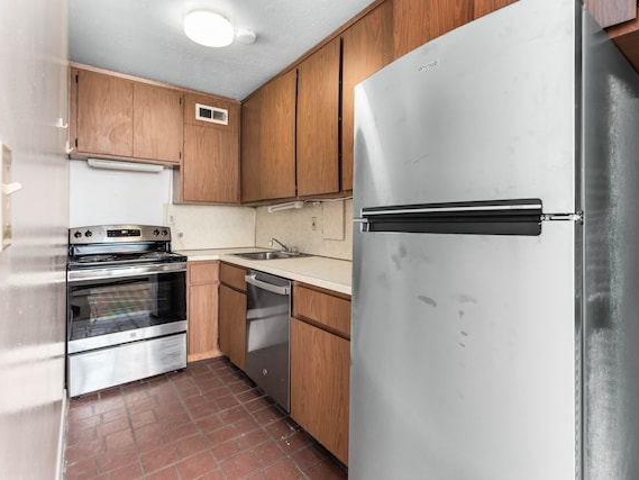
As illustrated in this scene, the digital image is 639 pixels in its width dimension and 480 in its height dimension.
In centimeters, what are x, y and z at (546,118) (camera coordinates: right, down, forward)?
(50, -27, 72)

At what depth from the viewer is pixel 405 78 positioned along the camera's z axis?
103cm

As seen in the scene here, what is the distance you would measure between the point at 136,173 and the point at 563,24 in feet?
10.6

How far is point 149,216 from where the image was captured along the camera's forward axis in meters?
3.14

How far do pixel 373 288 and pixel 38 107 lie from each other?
1009 mm

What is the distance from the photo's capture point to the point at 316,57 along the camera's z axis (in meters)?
2.18

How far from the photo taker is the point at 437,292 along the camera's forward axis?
3.05 ft

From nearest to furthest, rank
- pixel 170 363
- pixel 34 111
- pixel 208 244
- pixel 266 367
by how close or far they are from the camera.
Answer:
pixel 34 111 → pixel 266 367 → pixel 170 363 → pixel 208 244

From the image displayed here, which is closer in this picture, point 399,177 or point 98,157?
point 399,177

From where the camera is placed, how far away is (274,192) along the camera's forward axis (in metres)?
2.67

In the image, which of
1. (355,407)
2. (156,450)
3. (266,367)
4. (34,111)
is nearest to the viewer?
(34,111)

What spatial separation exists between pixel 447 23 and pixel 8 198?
4.03ft

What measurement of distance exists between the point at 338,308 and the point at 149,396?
1.62 m

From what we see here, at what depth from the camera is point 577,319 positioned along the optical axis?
0.69 meters

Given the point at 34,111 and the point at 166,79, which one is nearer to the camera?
the point at 34,111

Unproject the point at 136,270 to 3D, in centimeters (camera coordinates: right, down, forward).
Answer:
(-132, 22, 248)

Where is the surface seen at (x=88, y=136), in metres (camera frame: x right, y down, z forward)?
(-1.74, -0.78, 2.60)

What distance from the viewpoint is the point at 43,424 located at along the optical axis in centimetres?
94

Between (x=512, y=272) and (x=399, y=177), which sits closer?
(x=512, y=272)

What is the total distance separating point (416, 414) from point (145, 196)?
9.77 feet

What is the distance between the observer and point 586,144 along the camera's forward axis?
702mm

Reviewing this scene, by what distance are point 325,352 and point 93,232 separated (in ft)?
7.04

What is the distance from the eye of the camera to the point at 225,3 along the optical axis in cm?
180
